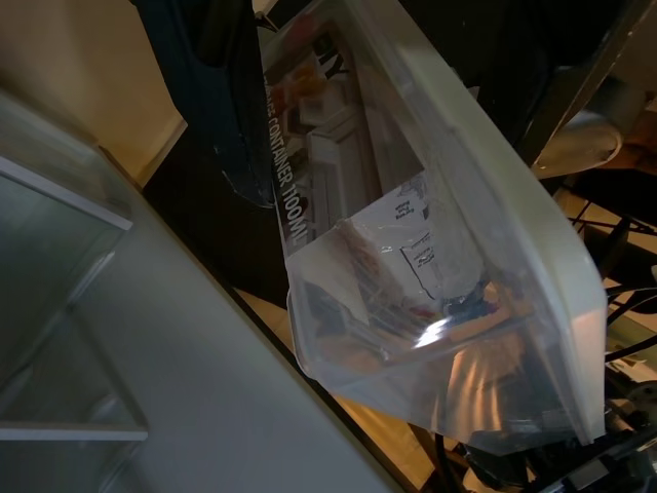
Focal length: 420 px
Input: Give the pixel coordinates of the tilted container.
Output: (411, 257)
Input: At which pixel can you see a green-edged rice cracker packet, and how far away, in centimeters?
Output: I can't tell, because I don't see any green-edged rice cracker packet.
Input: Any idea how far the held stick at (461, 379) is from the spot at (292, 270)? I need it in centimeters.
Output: I can't answer that: there isn't a held stick in the photo.
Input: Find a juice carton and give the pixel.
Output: I can't find the juice carton in this picture.
Input: Quick one: depth of the spot at (517, 178)? I need it in centimeters.
Output: 6.7 cm
